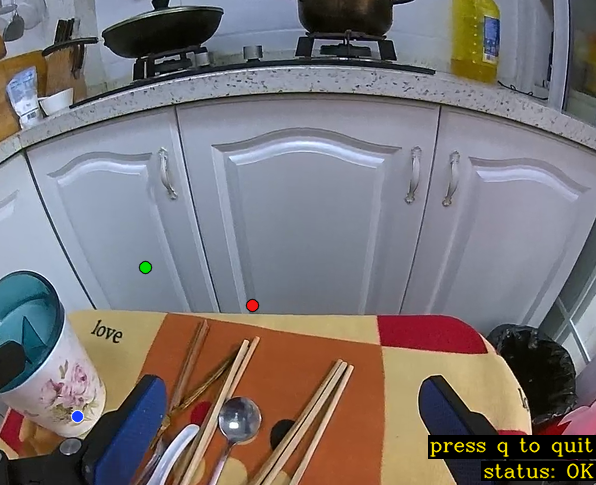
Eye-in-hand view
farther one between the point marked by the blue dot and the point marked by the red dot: The point marked by the red dot.
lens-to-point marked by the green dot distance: 0.73m.
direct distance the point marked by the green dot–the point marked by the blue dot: 0.55m.
